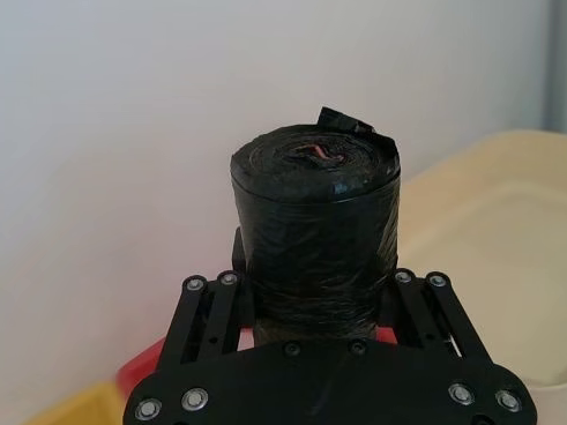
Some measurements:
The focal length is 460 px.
(1) Estimate depth: the roll at x=315, y=215.
A) 13.4 cm
B) 29.0 cm
Solution: A) 13.4 cm
(2) Would you say the spot at x=450, y=411 or the spot at x=233, y=359 is farther from the camera?
A) the spot at x=233, y=359
B) the spot at x=450, y=411
Solution: A) the spot at x=233, y=359
(3) What distance is the spot at x=497, y=317 from the camera at?
A) 44.1 cm
B) 66.6 cm
Solution: A) 44.1 cm
(4) how far behind the spot at x=366, y=216, depth-wise, is the spot at x=510, y=91?
A) 42.9 cm
B) 84.3 cm
C) 30.6 cm
D) 60.1 cm
Solution: D) 60.1 cm
(5) From where the camera sits, does the spot at x=174, y=251 lie nearer than the spot at x=239, y=163?
A) Yes
B) No
Solution: B) No
